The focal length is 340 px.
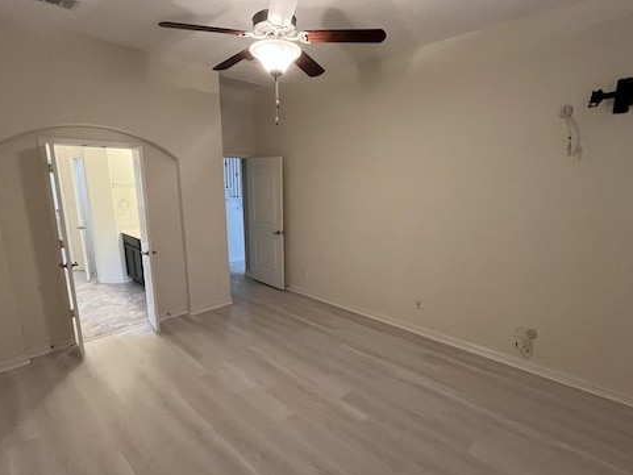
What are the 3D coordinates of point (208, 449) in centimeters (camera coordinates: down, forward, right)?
(138, 213, -71)

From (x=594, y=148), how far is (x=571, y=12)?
1000 millimetres

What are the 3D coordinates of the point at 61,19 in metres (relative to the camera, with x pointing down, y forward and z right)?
(-1.79, 2.82, -2.11)

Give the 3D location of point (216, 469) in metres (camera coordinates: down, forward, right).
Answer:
(1.41, 1.98, -0.61)

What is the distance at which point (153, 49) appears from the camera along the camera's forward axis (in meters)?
3.49

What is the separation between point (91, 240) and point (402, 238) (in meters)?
4.96

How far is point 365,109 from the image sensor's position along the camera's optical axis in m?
3.93

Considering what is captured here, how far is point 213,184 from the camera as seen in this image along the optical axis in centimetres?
435

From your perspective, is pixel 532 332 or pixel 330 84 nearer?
pixel 532 332

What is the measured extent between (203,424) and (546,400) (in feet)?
8.67

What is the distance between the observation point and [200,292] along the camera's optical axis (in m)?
4.42

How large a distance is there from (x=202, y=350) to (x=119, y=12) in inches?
119

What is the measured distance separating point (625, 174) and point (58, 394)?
465 cm

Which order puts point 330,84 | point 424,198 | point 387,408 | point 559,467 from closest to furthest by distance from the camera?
point 559,467, point 387,408, point 424,198, point 330,84

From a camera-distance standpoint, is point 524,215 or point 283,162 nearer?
point 524,215

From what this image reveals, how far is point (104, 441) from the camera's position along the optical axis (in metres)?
2.17

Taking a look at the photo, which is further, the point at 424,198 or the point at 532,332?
the point at 424,198

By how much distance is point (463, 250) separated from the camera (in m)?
3.37

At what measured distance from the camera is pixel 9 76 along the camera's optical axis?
112 inches

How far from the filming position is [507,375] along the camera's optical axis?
9.84ft

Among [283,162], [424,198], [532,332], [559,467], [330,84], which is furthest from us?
[283,162]

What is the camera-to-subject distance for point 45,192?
125 inches

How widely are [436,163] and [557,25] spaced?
1316mm
